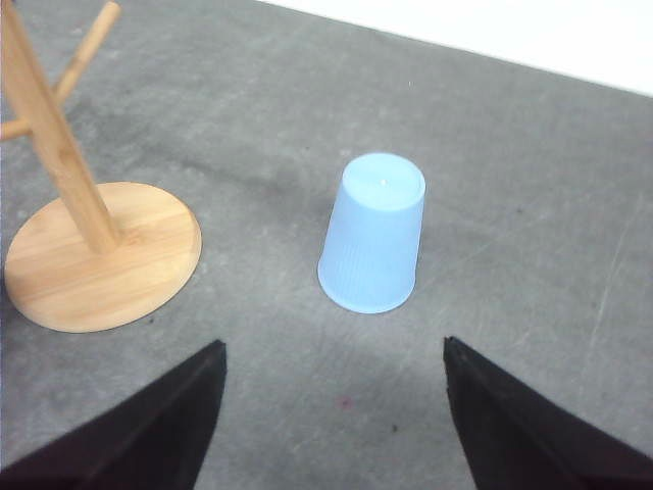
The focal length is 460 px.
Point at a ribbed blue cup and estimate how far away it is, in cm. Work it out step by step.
Location: (368, 260)
Edge pixels: (356, 311), (397, 156)
Size in the image = √((397 - 356)² + (311 - 156)²) = 160 px
True size ≈ 12.6 cm
Depth = focal length × true size / size in the image = 460 × 12.6 / 160 = 36.2 cm
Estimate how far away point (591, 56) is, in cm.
61.0
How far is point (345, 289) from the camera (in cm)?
36.2
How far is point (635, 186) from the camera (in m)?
0.493
